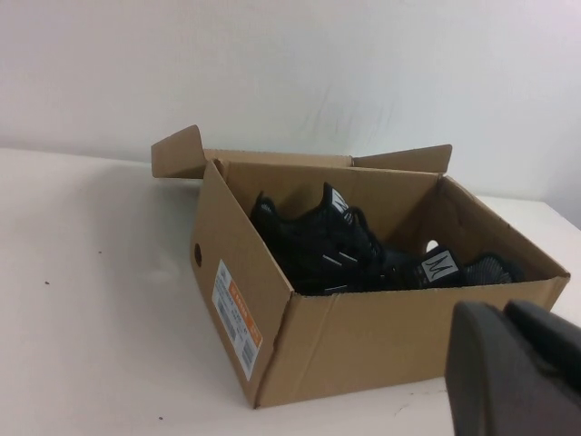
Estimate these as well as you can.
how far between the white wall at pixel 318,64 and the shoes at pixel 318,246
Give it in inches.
13.0 inches

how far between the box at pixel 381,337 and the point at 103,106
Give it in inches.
19.2 inches

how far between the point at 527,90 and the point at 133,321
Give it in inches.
28.8 inches

